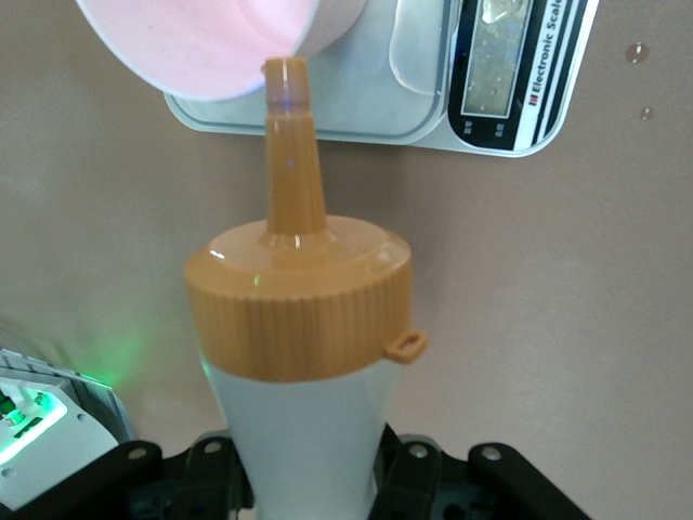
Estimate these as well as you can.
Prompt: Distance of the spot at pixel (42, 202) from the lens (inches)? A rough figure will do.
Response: 14

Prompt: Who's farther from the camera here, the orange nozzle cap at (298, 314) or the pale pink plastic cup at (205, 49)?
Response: pale pink plastic cup

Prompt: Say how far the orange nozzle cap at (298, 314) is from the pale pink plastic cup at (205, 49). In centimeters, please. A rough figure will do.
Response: 11

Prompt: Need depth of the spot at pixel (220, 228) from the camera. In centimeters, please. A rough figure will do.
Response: 30

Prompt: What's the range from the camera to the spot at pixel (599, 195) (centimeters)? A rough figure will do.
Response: 21

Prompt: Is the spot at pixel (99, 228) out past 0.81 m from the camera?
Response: No.

